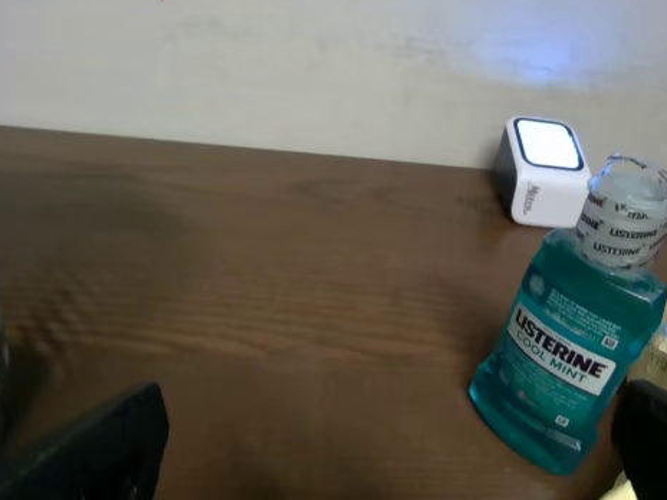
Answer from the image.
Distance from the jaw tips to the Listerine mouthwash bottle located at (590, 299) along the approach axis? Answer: Estimated 11.4 cm.
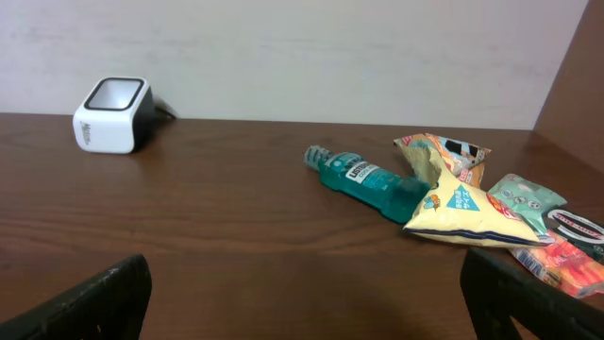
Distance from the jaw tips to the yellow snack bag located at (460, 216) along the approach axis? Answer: Estimated 19.2 cm.
